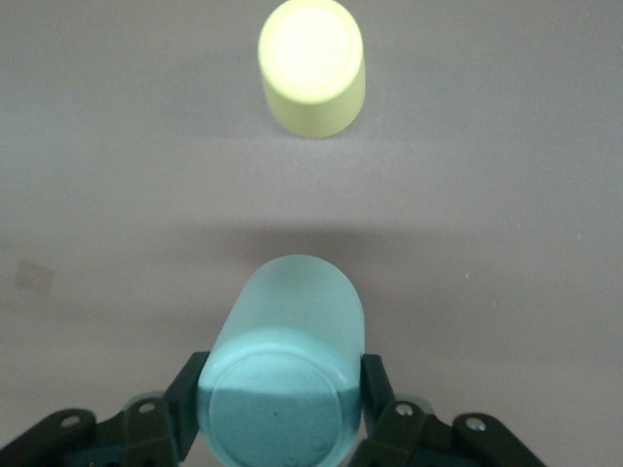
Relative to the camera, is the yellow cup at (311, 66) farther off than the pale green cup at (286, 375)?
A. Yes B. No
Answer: A
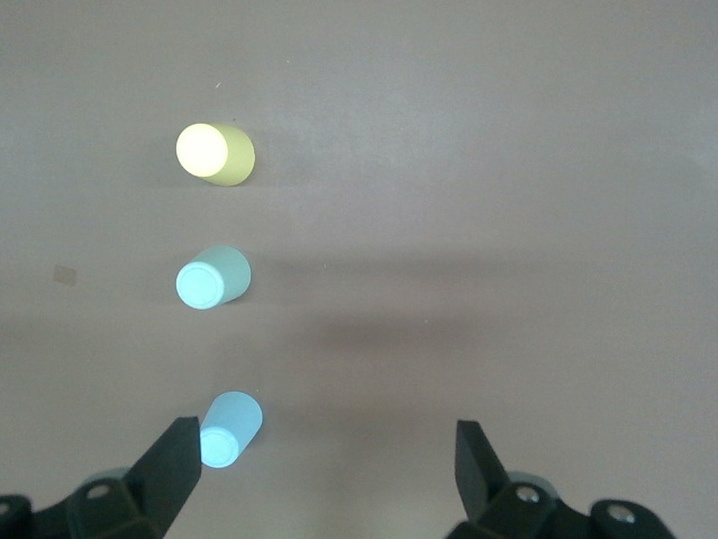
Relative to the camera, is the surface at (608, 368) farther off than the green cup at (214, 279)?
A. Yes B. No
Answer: A
